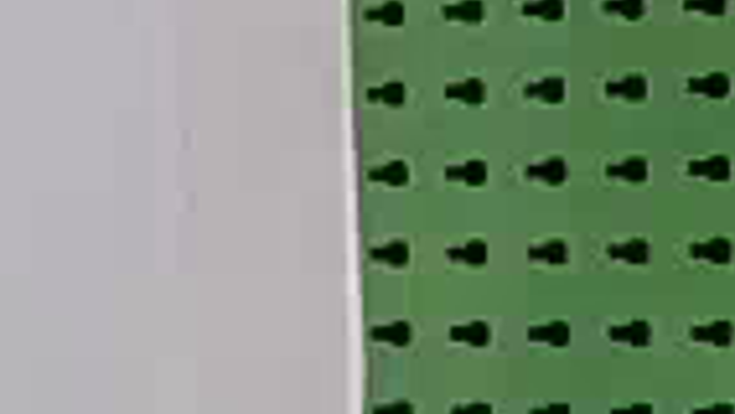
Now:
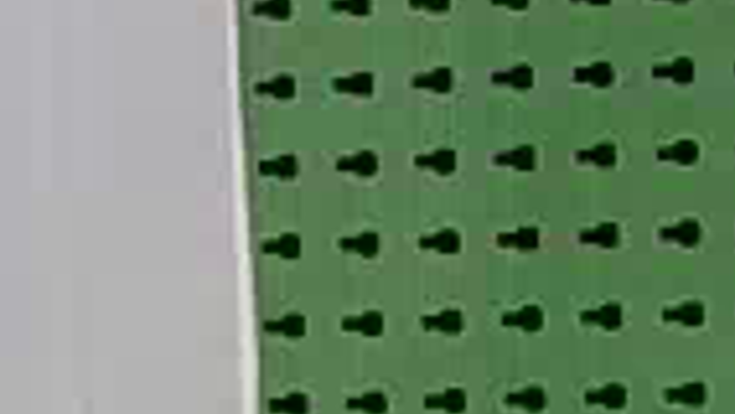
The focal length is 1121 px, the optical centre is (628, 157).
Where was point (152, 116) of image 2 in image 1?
[267, 121]
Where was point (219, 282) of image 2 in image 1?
[330, 284]
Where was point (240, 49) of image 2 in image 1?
[352, 54]
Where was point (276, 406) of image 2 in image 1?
[382, 413]
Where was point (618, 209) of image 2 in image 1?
[732, 224]
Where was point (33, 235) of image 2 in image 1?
[151, 238]
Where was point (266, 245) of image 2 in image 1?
[374, 251]
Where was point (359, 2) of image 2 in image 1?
[472, 9]
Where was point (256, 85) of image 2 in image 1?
[367, 91]
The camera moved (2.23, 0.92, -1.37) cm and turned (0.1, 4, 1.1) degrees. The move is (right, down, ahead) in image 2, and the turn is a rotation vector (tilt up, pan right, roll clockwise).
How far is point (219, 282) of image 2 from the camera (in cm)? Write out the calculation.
Match in image 1: (330, 284)
Lens distortion: small
Corrected for the turn = (330, 284) rotated by (-0.1, -4, -1.1) degrees = (247, 295)
Shift in x = 247 - 219 = 28 px
Pixels from centre = 247 - 628 = -381 px
Depth = (focal length · move right - pixels from centre · move ahead) / shift = (1121 · 2.23 - (-381) · (-1.37)) / 28 = (2499.83 - 521.97) / 28 = 1977.86 / 28 = 70.6 cm
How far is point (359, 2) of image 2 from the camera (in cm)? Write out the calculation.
Match in image 1: (472, 9)
Lens distortion: small
Corrected for the turn = (472, 9) rotated by (-0.1, -4, -1.1) degrees = (389, 13)
Shift in x = 389 - 359 = 30 px
Pixels from centre = 389 - 628 = -239 px
Depth = (focal length · move right - pixels from centre · move ahead) / shift = (1121 · 2.23 - (-239) · (-1.37)) / 30 = (2499.83 - 327.43) / 30 = 2172.4 / 30 = 72.4 cm
